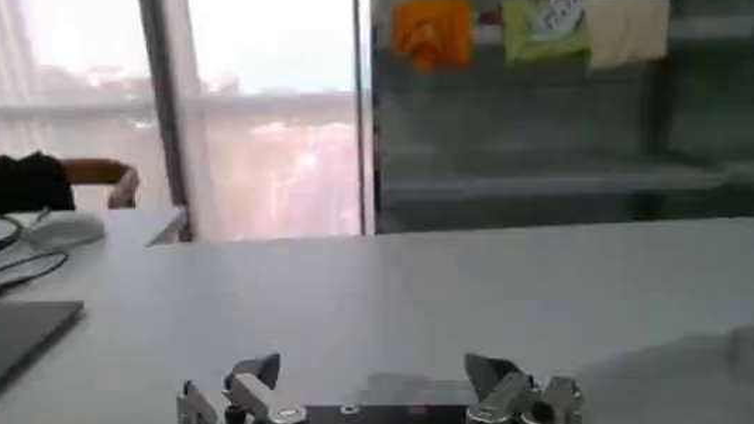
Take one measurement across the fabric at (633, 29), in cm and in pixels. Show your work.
Real size ≈ 18.7 cm
Opposite edges: (589, 33), (668, 26)
Size in pixels = √((668 − 589)² + (33 − 26)²) = 79 px
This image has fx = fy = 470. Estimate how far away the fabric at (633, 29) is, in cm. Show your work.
Distance from the camera = focal length × real size / size in pixels = 470 × 18.7 / 79 = 111.3 cm
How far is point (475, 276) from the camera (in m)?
0.497
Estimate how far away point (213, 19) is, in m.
1.581
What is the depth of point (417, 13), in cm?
103.0
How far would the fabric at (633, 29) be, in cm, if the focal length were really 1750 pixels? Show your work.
Distance from the camera = focal length × real size / size in pixels = 1750 × 18.7 / 79 = 414.2 cm
